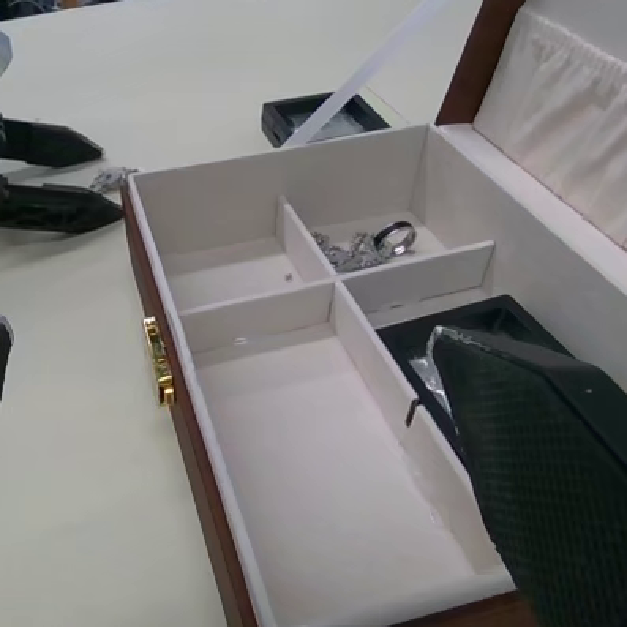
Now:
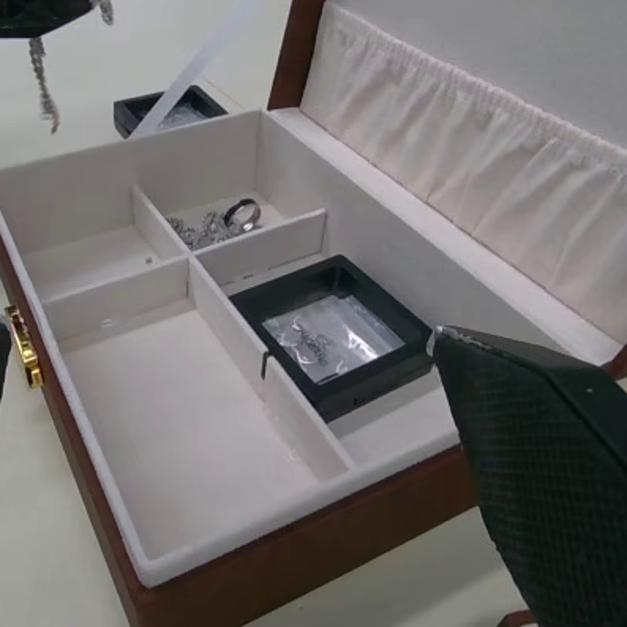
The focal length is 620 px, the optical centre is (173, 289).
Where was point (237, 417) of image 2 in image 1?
[374, 463]
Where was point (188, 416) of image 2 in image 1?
[320, 453]
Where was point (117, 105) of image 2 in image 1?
[267, 106]
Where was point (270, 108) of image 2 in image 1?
[439, 123]
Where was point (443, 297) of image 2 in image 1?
out of view
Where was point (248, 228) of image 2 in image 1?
[400, 252]
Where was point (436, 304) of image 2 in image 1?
[625, 368]
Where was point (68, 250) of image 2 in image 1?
[206, 257]
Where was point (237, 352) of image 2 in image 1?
[379, 391]
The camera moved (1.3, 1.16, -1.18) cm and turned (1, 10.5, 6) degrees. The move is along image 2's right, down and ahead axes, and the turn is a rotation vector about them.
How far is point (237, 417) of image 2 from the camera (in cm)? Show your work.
In image 1: (374, 463)
Lens distortion: small
Corrected for the turn = (374, 463) rotated by (-1, -10.5, -6) degrees = (272, 452)
Shift in x = 272 − 237 = 35 px
Pixels from centre = 272 − 173 = 99 px
Depth = (focal length × move right − pixels from centre × move ahead) / shift = (620 × 1.3 − 99 × (-1.18)) / 35 = (806 − (-116.82)) / 35 = 922.82 / 35 = 26.4 cm
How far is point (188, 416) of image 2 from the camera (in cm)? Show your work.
In image 1: (320, 453)
Lens distortion: small
Corrected for the turn = (320, 453) rotated by (-1, -10.5, -6) degrees = (221, 450)
Shift in y = 450 − 416 = 34 px
Pixels from centre = 450 − 289 = 161 px
Depth = (focal length × move down − pixels from centre × move ahead) / shift = (620 × 1.16 − 161 × (-1.18)) / 34 = (719.2 − (-189.98)) / 34 = 909.18 / 34 = 26.7 cm
